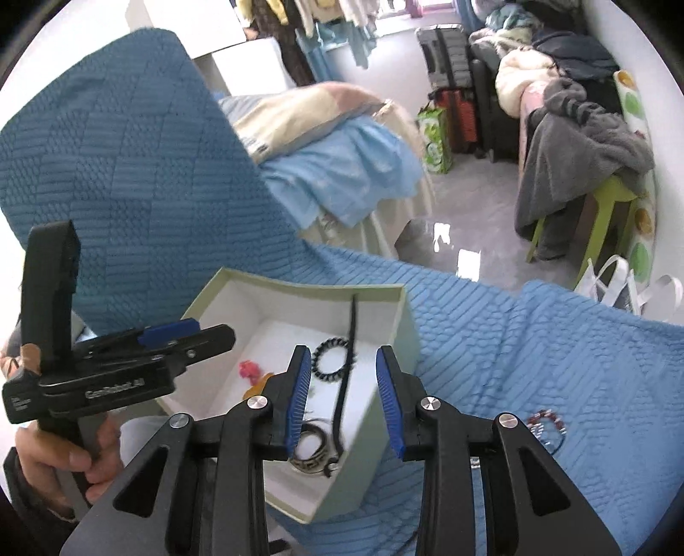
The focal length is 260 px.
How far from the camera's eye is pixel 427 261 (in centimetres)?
91.1

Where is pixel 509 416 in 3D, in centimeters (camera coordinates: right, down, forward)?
(5.5, 4.2, 6.4)

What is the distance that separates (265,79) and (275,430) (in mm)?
2533

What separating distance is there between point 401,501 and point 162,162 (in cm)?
46.5

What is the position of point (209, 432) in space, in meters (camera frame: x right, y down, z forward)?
(-0.041, 0.046, 0.065)

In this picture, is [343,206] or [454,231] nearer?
[343,206]

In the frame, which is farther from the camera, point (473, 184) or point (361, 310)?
point (473, 184)

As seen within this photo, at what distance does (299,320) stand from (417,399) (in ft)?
0.840

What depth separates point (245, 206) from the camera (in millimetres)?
367

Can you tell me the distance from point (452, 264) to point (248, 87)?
2069 mm

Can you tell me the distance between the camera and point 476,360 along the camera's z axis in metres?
0.237

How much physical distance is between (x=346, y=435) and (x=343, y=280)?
0.710 ft

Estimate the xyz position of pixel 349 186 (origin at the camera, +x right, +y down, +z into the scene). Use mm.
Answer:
(22, -209, 529)

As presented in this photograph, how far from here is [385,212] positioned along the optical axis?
73.6 cm

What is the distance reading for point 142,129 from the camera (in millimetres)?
224

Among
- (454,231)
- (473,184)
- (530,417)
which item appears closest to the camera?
(530,417)

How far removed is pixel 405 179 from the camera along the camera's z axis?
61.8 cm

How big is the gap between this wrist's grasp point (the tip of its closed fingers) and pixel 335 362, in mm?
172

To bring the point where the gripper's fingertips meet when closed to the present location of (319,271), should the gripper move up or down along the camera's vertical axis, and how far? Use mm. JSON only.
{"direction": "up", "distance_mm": 58}

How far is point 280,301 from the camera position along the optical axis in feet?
0.965

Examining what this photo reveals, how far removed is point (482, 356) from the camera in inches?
9.31

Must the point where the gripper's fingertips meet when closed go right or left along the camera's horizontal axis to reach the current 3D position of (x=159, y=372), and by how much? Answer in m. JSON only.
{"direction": "left", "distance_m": 0.089}

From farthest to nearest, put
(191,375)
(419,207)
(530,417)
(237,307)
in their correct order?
1. (419,207)
2. (237,307)
3. (191,375)
4. (530,417)

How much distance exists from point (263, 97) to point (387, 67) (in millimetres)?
1853

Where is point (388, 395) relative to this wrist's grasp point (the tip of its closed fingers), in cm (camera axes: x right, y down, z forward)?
(1.7, 0.5, -3.8)

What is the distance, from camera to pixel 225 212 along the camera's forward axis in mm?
345

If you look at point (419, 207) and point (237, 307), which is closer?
point (237, 307)
